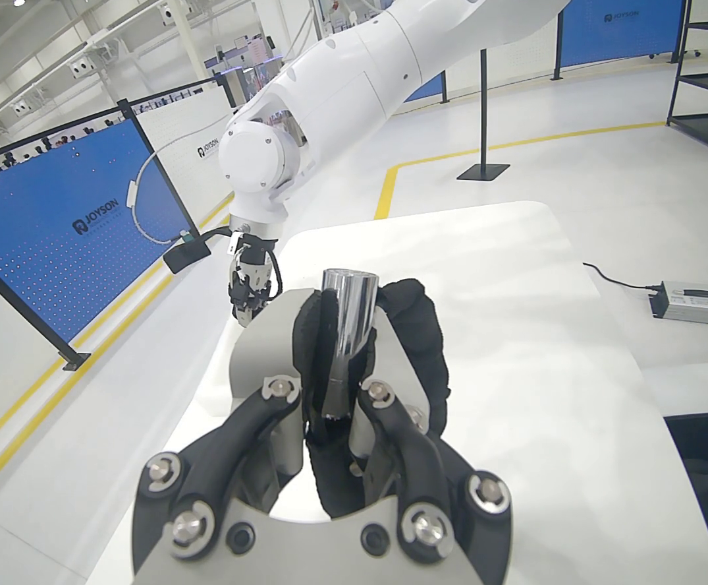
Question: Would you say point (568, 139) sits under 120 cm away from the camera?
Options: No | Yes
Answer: No

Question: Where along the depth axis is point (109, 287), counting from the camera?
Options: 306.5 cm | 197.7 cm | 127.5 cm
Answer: 197.7 cm

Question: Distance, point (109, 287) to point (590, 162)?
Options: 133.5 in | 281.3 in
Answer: 133.5 in

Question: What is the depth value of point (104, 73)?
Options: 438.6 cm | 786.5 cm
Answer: 438.6 cm

